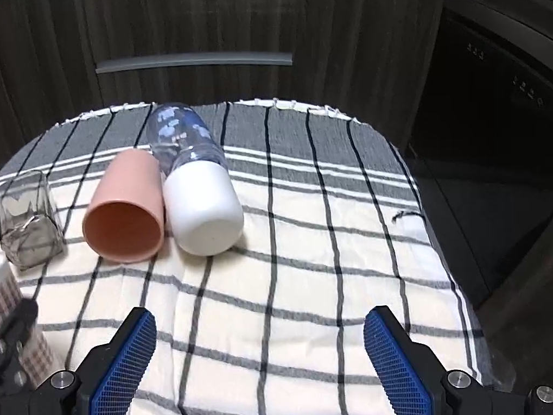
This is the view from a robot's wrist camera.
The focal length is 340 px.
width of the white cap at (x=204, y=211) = 0.063 m.
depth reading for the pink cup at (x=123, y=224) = 0.302 m.
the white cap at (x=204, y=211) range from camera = 0.269 m.
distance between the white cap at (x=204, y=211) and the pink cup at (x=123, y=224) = 0.093 m.
